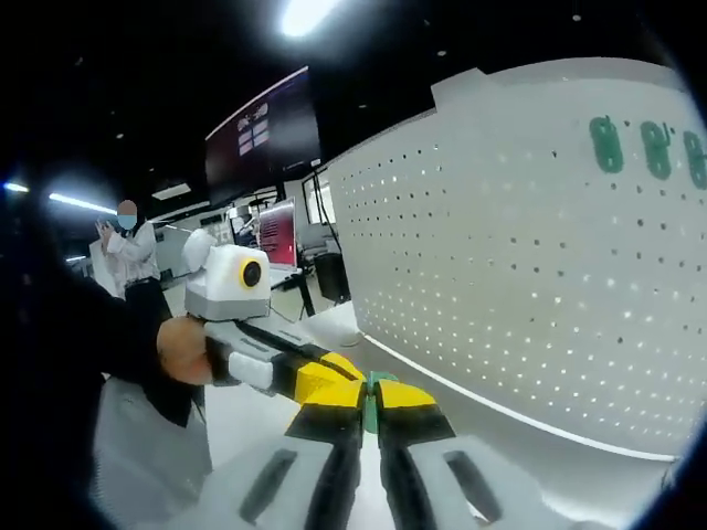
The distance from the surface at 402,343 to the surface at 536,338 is 24.3 cm.
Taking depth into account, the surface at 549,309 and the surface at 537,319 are 1.8 cm apart.
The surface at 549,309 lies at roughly 17.0 cm from the camera.
